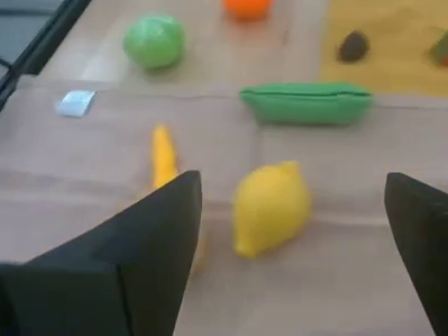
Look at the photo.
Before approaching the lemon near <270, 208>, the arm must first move 1cm to the left and 5cm down.
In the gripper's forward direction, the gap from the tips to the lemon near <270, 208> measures 8cm.
